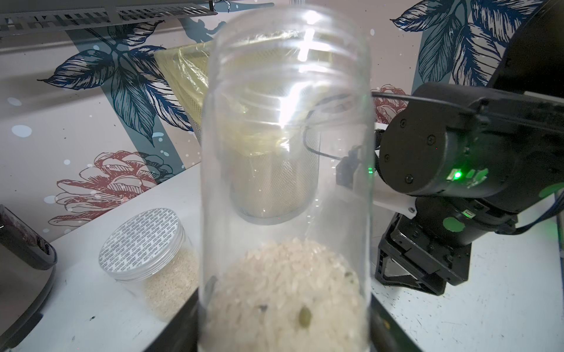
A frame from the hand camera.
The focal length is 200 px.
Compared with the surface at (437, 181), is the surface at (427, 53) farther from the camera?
yes

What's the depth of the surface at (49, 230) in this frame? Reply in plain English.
44.8 cm or so.

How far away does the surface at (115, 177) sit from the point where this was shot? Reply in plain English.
Estimated at 51.1 cm.

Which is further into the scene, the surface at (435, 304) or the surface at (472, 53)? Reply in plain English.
The surface at (472, 53) is more distant.

